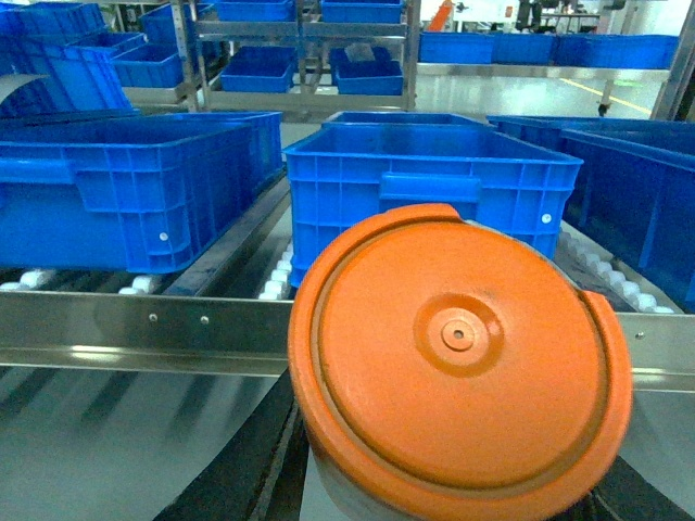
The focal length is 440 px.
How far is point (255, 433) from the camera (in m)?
0.069
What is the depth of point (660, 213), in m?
0.549
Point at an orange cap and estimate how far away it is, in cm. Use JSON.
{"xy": [462, 380], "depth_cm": 6.3}
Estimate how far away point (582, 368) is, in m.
0.064
